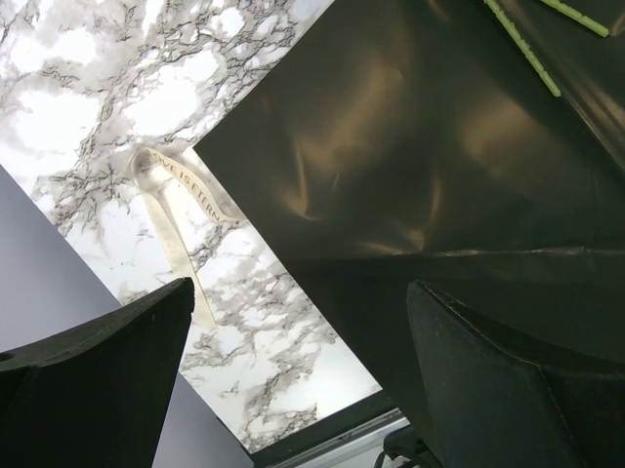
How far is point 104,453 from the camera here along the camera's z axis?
0.088 metres

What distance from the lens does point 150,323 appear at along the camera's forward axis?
0.367 feet

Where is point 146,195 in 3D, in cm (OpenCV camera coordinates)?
(-16.8, -4.3, 38.1)

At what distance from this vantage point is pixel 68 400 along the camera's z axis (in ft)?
0.247

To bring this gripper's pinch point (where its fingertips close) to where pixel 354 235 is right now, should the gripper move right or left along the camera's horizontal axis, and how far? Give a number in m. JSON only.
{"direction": "right", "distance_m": 0.039}

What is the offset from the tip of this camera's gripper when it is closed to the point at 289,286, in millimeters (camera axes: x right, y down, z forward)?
(-19, 29, 233)

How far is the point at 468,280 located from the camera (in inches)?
12.63

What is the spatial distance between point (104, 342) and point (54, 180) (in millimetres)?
399

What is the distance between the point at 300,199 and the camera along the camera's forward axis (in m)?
0.324

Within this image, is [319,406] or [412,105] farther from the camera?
[319,406]

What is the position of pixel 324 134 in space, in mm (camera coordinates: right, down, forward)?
(8, -86, 312)

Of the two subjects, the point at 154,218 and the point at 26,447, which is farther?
the point at 154,218

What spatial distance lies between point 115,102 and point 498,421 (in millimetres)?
402

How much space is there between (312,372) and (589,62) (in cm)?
36.1

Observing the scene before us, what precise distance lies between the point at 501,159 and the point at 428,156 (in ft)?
0.183

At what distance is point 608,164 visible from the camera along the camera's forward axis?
11.25 inches

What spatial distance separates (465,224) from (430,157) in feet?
0.204

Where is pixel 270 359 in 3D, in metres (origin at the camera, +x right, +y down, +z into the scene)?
(-0.049, 0.130, 0.412)

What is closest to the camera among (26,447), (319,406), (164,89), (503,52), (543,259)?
(26,447)

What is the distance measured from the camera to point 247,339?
410 millimetres

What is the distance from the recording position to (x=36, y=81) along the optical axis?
37.3 cm

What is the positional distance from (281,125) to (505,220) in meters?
0.198

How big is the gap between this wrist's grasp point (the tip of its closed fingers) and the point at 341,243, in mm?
177

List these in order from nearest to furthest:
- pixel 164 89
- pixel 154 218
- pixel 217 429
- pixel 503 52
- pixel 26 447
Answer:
pixel 26 447, pixel 503 52, pixel 164 89, pixel 154 218, pixel 217 429

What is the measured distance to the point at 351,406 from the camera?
41.1 cm

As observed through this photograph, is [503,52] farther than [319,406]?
No

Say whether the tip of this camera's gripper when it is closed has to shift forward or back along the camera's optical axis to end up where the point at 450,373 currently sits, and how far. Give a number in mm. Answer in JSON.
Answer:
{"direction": "back", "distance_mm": 46}
